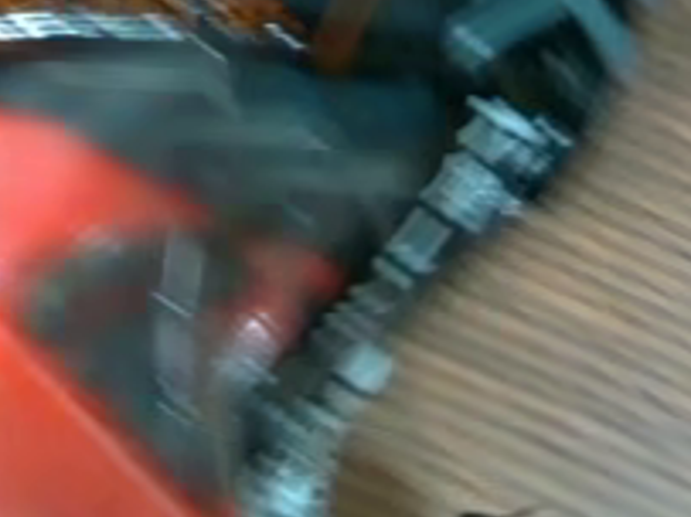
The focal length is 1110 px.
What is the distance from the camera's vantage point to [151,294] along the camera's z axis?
3.97 inches

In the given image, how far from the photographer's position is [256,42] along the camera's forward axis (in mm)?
105

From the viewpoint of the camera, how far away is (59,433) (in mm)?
99

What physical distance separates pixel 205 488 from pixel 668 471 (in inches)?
2.18

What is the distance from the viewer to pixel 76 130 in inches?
4.04

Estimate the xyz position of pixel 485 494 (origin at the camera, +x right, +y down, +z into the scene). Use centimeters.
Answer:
(1.4, 2.6, 13.3)

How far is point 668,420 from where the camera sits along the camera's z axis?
0.426ft

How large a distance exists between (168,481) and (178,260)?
0.020m

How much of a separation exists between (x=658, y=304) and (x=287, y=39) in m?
0.048

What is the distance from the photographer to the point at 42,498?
0.100 meters

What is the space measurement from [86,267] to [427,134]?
3.4 cm

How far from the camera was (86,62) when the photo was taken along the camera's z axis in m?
0.104

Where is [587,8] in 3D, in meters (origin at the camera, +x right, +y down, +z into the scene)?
(0.021, -0.023, 0.106)

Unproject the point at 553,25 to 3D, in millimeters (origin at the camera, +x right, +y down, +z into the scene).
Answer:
(18, -21, 106)

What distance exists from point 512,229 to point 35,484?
5.4cm

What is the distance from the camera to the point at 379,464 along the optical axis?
13.1 cm

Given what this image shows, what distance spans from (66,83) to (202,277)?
0.023 metres

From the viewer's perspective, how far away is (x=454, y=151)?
0.360ft
